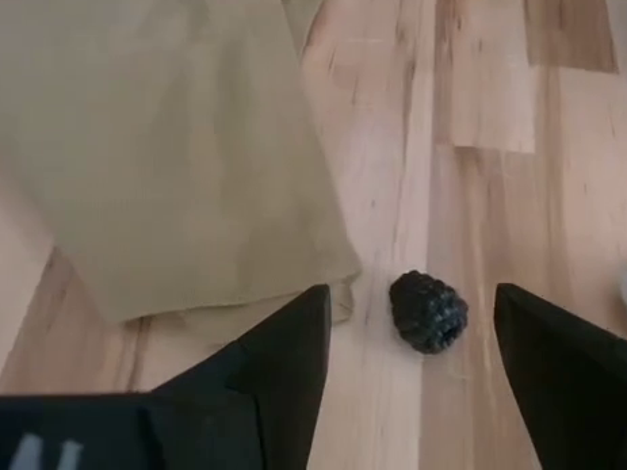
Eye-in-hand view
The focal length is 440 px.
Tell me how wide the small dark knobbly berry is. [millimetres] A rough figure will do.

Roughly 27mm.

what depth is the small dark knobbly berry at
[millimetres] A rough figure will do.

Roughly 134mm.

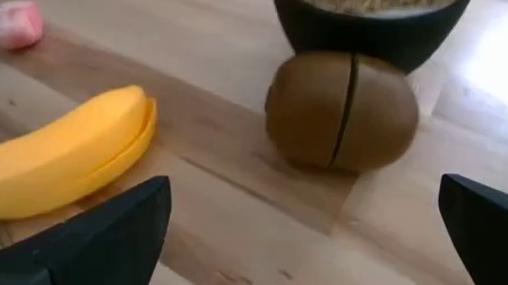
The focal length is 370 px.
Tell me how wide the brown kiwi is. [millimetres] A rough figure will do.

Roughly 63mm.

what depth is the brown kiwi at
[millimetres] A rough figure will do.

Roughly 143mm.

